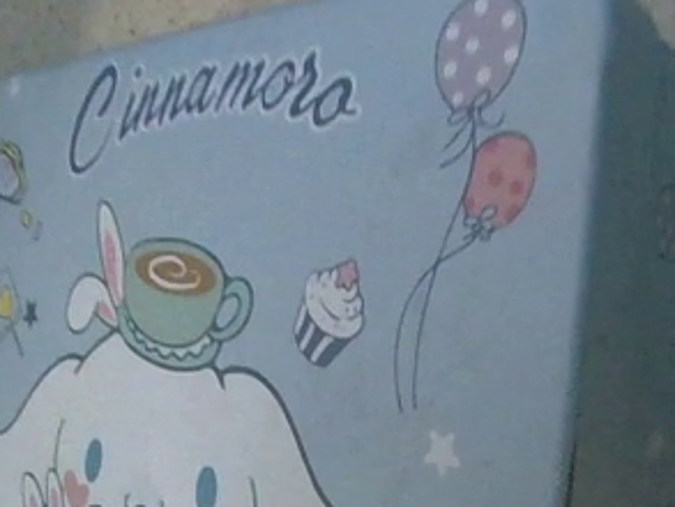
<question>Estimate the real-world distance between the surface at <314, 462> and the surface at <222, 450>.
A: 39mm B: 21mm</question>
<answer>B</answer>
<question>Is the gap between the camera and the surface at <471, 79> smaller than 60mm?
A: Yes B: No</question>
<answer>B</answer>
<question>In three-dimensional space, how far apart are the surface at <268, 49> and the surface at <95, 114>?
A: 215mm B: 107mm C: 53mm</question>
<answer>C</answer>
<question>What's the depth of the surface at <314, 462> in this frame?
A: 297mm B: 135mm</question>
<answer>B</answer>
<question>I want the one farther from the camera, the surface at <33, 93> or the surface at <169, 466>.
A: the surface at <169, 466> B: the surface at <33, 93></question>
<answer>B</answer>
<question>How much farther into the scene does the surface at <95, 114> lie than the surface at <222, 450>?
A: 72mm B: 46mm C: 30mm</question>
<answer>B</answer>
<question>Measure the straight-line distance from the surface at <169, 466> to the surface at <33, 93>.
A: 181mm B: 326mm C: 56mm D: 100mm</question>
<answer>D</answer>
<question>Depth of the surface at <268, 49> from the viewer?
A: 52mm B: 110mm C: 76mm D: 159mm</question>
<answer>D</answer>
